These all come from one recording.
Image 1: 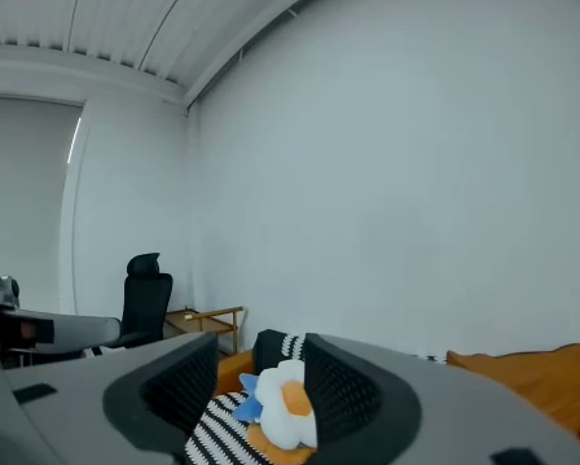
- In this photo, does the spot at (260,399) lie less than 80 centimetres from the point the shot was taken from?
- yes
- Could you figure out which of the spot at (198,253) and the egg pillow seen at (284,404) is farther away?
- the spot at (198,253)
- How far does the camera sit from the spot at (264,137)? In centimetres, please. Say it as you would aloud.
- one hundred fourteen centimetres
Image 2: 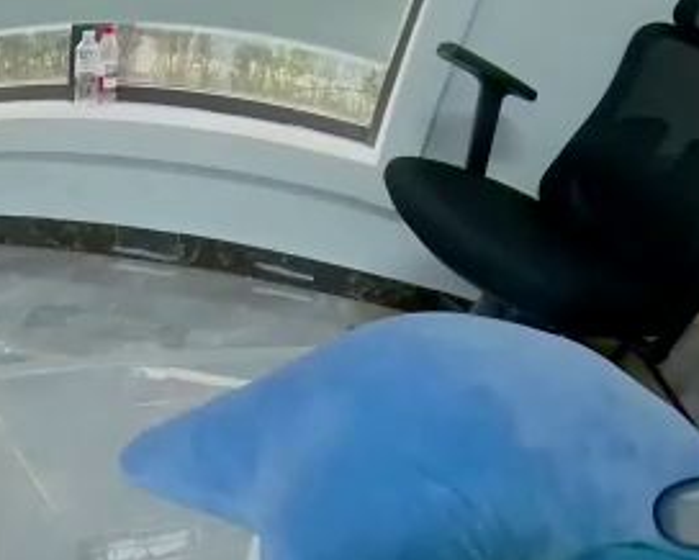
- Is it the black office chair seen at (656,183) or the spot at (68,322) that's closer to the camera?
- the black office chair seen at (656,183)
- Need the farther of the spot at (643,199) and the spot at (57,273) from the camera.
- the spot at (57,273)
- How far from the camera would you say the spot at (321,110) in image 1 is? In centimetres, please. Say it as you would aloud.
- ninety-two centimetres
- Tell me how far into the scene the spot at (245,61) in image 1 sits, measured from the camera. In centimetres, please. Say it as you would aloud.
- one hundred thirty-two centimetres
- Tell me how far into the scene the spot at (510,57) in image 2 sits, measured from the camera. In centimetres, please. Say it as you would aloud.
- eighty-six centimetres
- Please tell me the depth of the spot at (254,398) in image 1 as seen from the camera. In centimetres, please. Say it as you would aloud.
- fifty-three centimetres
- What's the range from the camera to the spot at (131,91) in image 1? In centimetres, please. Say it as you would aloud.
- one hundred twenty-six centimetres
